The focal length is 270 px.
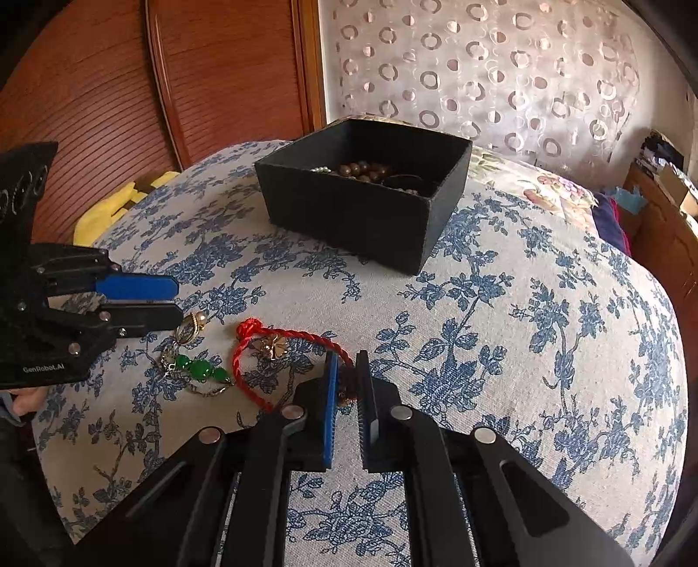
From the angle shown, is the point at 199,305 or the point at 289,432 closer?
the point at 289,432

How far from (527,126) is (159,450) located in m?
2.153

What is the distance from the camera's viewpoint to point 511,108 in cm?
123.5

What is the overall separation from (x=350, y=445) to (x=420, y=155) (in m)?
0.229

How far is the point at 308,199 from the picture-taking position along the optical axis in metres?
0.164

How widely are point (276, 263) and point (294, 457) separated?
137 mm

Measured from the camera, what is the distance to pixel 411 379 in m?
0.123

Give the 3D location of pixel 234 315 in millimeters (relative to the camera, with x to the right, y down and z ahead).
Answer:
(-69, 13, 154)

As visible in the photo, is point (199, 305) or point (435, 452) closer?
point (435, 452)

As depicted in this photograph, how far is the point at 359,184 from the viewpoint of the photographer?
0.444ft

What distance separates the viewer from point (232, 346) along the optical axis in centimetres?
14.0

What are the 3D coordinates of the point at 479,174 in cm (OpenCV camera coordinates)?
(49.9, -45.3, 85.8)

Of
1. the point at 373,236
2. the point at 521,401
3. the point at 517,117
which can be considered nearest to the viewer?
the point at 521,401

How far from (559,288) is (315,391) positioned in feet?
0.591

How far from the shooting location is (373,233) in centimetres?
15.6

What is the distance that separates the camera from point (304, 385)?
94mm

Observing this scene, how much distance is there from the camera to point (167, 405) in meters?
0.116

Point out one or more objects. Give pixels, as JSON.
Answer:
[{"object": "red cord bracelet", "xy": [249, 329]}]
